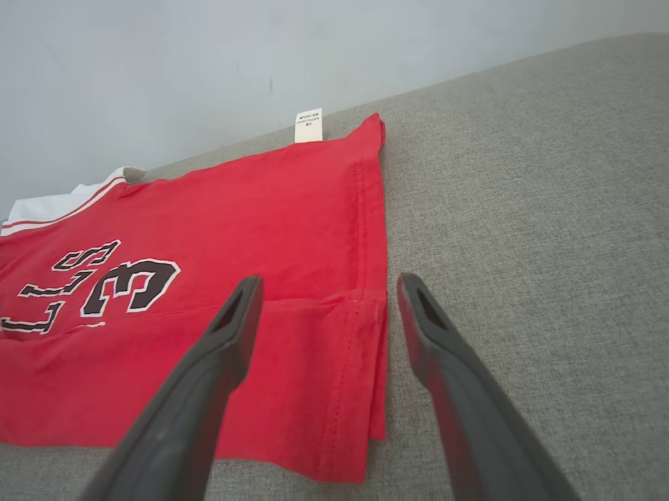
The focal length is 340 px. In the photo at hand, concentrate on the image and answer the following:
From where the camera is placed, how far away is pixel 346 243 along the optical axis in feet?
0.659

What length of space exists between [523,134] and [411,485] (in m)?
0.223

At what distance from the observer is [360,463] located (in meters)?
0.125

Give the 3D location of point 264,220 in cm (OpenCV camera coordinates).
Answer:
(-4.8, -2.1, 23.7)

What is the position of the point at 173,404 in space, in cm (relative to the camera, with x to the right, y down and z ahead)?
(-3.1, 3.0, 6.6)

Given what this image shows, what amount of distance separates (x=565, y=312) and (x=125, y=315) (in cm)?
24.1

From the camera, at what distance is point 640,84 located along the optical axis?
0.241 m

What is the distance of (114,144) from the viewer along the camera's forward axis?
539 mm

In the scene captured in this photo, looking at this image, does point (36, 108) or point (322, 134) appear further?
point (36, 108)

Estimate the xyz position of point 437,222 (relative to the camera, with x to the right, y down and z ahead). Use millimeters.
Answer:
(60, -17, 198)

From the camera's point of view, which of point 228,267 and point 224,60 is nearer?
point 228,267

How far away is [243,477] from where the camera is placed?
0.473 feet

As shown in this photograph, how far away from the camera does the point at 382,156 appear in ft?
0.838

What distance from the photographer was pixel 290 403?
144 mm

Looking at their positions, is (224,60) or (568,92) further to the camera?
(224,60)

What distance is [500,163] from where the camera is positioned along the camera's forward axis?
8.50 inches

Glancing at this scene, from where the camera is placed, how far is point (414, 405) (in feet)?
0.466

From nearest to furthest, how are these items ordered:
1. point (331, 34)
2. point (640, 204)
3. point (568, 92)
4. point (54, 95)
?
point (640, 204) → point (568, 92) → point (331, 34) → point (54, 95)

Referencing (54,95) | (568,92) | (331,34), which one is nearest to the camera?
(568,92)

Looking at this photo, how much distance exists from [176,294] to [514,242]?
0.197m

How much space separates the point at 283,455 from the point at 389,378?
0.175ft

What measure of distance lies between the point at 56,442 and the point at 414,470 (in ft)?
0.602

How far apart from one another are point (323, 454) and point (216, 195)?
21.3cm
